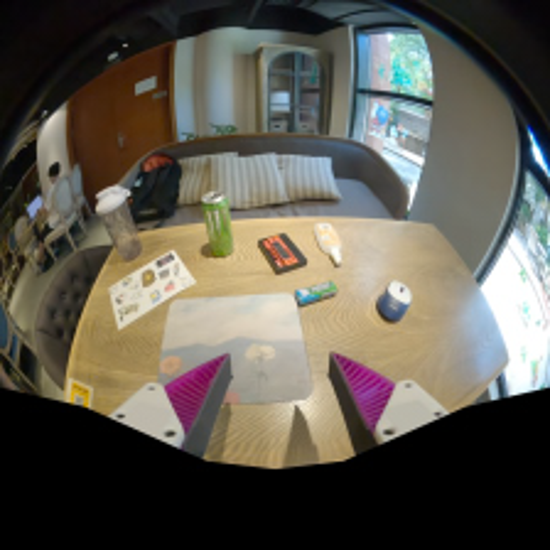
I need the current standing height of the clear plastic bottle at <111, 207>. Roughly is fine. 21 centimetres.
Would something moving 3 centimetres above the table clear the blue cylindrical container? No.
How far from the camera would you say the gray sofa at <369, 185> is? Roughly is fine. 129 centimetres.
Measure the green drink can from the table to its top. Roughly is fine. 15 centimetres.
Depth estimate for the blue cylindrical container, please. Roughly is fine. 38 centimetres.
